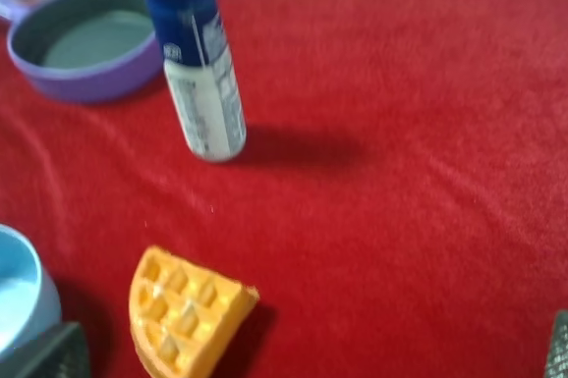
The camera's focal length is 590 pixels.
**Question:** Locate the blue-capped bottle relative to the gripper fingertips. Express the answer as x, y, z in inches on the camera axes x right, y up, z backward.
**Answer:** (-3.0, 6.3, -10.0)

